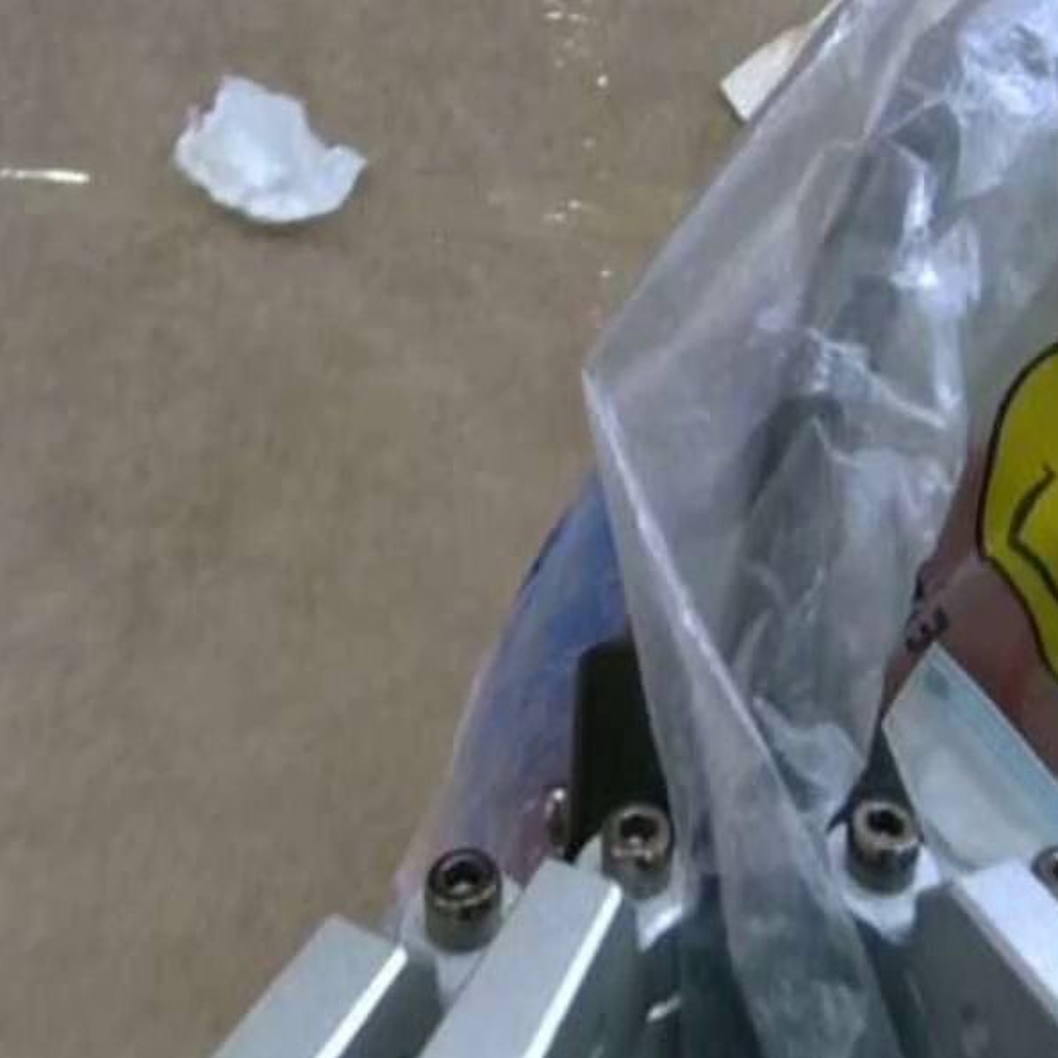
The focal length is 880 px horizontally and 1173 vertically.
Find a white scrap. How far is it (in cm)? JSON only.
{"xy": [252, 152], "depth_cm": 56.6}
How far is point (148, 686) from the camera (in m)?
0.437
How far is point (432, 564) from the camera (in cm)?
49.9
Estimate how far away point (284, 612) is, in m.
0.468
